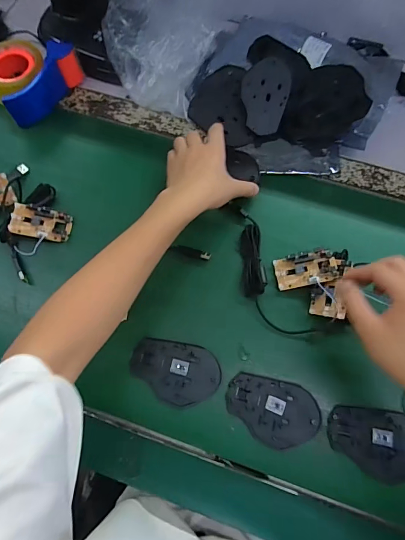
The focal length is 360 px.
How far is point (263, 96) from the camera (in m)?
0.544
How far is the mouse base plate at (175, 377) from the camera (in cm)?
44.4
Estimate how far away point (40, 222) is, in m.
0.503
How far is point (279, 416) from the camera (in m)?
0.424
